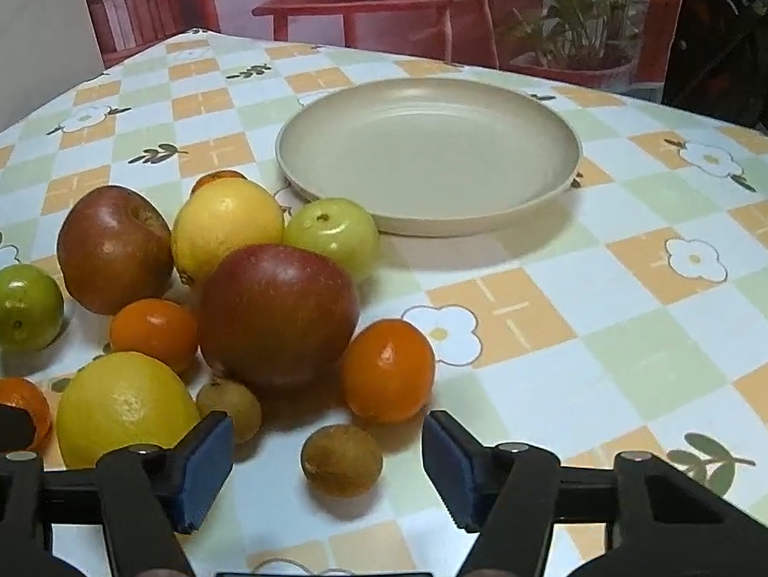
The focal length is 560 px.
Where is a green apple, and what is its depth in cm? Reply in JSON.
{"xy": [338, 231], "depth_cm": 25.9}
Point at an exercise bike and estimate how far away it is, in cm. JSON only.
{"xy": [727, 71], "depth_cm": 99.9}
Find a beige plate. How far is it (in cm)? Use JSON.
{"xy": [439, 156], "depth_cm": 36.7}
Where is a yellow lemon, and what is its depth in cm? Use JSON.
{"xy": [125, 397], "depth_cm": 18.1}
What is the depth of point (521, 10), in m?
0.980
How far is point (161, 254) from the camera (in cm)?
26.8
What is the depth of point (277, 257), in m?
0.217
